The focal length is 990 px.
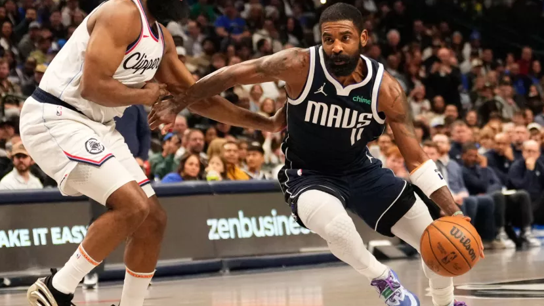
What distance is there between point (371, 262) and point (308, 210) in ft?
1.54

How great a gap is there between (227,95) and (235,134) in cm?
58

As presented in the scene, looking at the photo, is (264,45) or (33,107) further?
(264,45)

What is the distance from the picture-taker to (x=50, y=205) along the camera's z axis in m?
9.75

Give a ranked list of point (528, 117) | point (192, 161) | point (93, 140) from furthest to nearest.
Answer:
point (528, 117) → point (192, 161) → point (93, 140)

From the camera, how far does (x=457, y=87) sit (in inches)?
723

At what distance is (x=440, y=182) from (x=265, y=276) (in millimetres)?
4662

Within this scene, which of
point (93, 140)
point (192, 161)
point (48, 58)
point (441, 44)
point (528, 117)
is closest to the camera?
point (93, 140)

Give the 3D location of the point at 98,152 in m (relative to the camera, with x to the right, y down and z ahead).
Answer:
(-0.96, 0.00, 5.43)

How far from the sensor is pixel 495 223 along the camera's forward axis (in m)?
13.4

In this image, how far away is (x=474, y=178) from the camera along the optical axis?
13.5 metres

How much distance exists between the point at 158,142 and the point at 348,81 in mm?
7503

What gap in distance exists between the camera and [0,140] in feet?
37.2

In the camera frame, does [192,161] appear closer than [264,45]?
Yes

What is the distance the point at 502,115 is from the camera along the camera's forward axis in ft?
57.5

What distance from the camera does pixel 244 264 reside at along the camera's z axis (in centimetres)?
1090

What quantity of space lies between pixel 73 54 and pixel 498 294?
3.92 m

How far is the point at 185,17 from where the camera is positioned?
19.4ft

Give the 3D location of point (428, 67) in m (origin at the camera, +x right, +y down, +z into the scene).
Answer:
(3.02, -1.64, 19.07)

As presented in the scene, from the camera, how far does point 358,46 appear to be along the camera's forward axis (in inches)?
229

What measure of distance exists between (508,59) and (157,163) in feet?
34.7

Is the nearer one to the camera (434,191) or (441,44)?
(434,191)

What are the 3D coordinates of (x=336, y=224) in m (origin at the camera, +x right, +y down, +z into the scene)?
(0.37, 0.41, 5.65)
